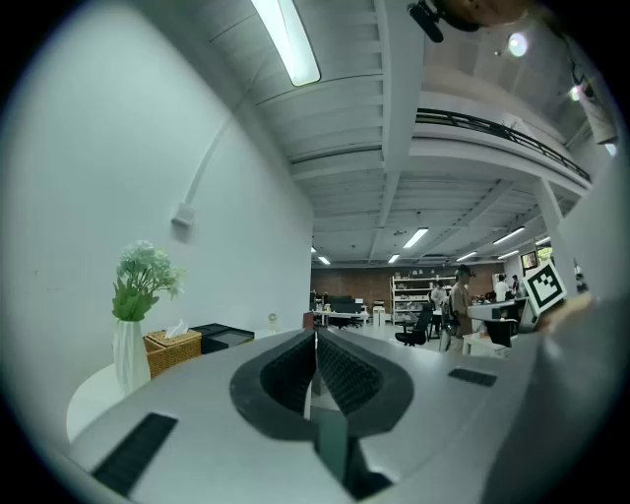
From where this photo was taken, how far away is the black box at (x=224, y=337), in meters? 0.569m
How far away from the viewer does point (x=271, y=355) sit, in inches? 2.7in
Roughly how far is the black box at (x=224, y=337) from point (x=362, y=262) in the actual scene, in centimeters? 487.5cm
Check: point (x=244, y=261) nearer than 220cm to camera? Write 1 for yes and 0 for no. 1
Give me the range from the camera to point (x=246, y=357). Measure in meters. 0.066m
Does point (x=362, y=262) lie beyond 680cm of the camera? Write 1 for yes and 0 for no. 0
